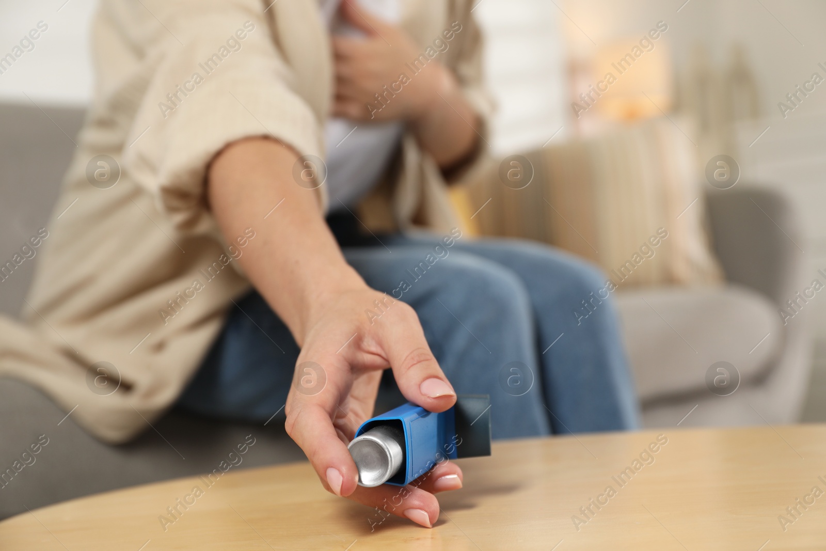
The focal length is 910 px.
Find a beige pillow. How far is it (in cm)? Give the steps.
Position in the image: (608, 205)
Opposite edges: (469, 183), (704, 224)
Size in the image = sqrt((704 - 469)^2 + (224 - 183)^2) = 239 px
Physical size ≈ 44.5 cm
Depth = focal length * physical size / size in the image = 910 * 44.5 / 239 = 169.4 cm
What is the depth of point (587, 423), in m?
0.859
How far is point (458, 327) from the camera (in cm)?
82.3
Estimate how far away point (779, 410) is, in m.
1.447
